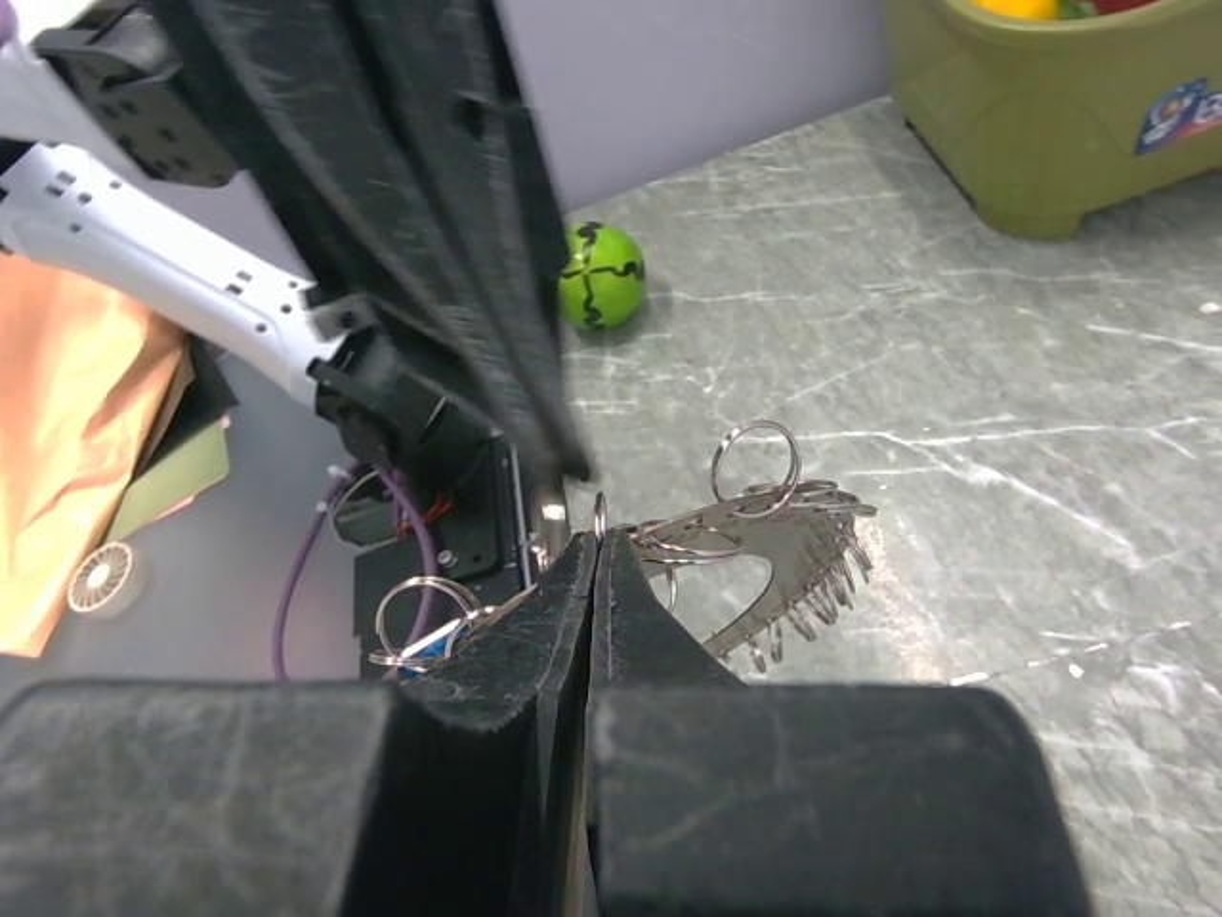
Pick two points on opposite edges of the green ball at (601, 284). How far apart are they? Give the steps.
True span ≈ 7.8 cm
Opposite edges: (601, 224), (601, 329)
Span in pixels = 329 − 224 = 105 px
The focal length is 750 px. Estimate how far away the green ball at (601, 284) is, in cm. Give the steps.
Depth = focal length × true span / span in pixels = 750 × 7.8 / 105 = 55.7 cm
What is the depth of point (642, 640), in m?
0.090
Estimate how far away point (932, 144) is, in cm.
57.8
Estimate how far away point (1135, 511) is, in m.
0.412
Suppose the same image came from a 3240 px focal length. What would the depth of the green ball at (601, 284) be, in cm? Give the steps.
Depth = focal length × true span / span in pixels = 3240 × 7.8 / 105 = 240.7 cm
